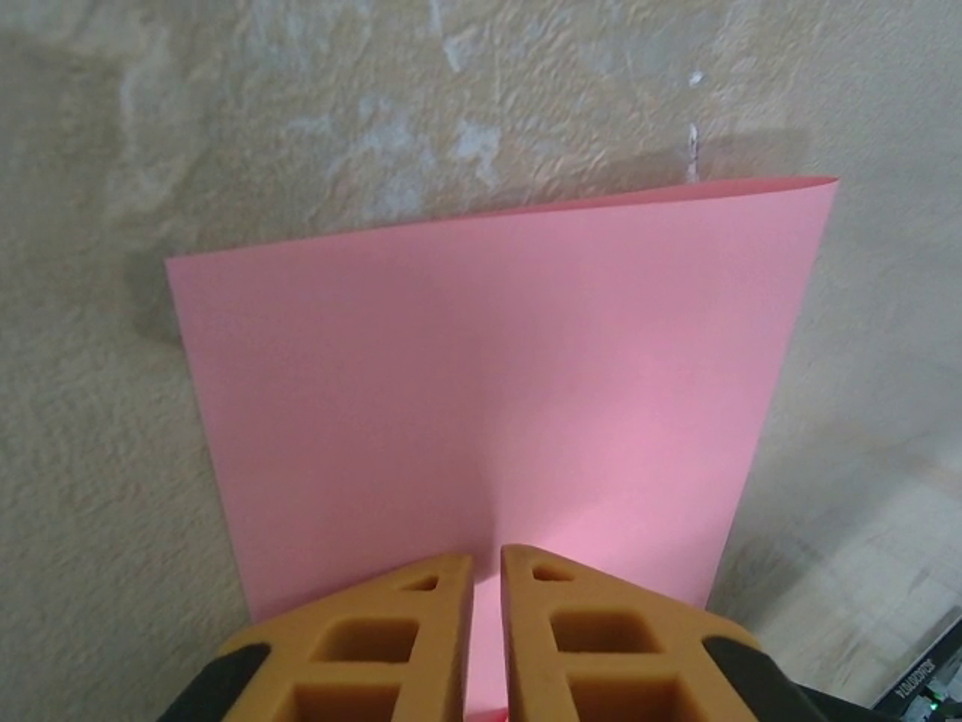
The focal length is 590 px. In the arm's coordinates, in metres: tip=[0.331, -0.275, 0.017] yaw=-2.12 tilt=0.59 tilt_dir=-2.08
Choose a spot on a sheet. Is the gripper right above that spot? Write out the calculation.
Sheet: pixel (496, 361)
Spot straight below the gripper: (475, 566)
Gap right in the image ≈ 0.002 m
Gap up in the image ≈ 0.037 m
Image right, in the arm's axes = (cos(yaw), sin(yaw)) = (cos(-2.12), sin(-2.12)) = (-0.522, -0.853)
Image up, in the arm's axes = (-sin(yaw), cos(yaw)) = (0.853, -0.522)
Move = gap right × image right + gap up × image up = 0.002 × (-0.522, -0.853) + 0.037 × (0.853, -0.522) = (0.031, -0.021) m
New position = tip + move = (0.331, -0.275) + (0.031, -0.021) = (0.362, -0.296) m
Distance to move = √(0.031² + (-0.021)²) = 0.037 m
Lined up (within 0.02 m)? 0.037 ≥ 0.02, so no
